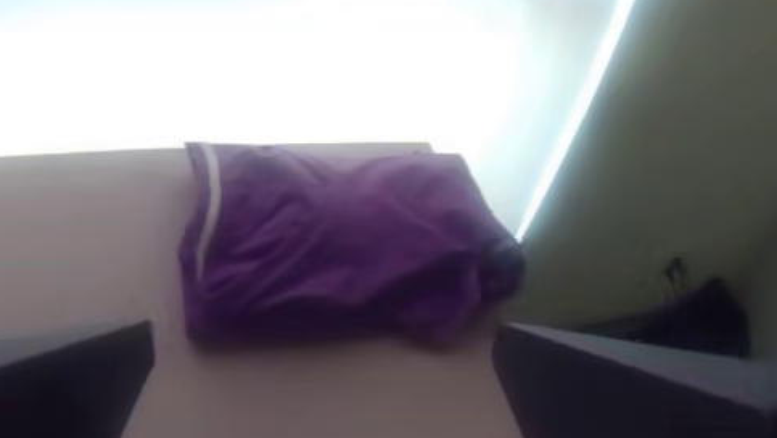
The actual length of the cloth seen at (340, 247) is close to 27.6 centimeters.
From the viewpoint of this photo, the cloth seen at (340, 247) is 44.1 centimeters away.
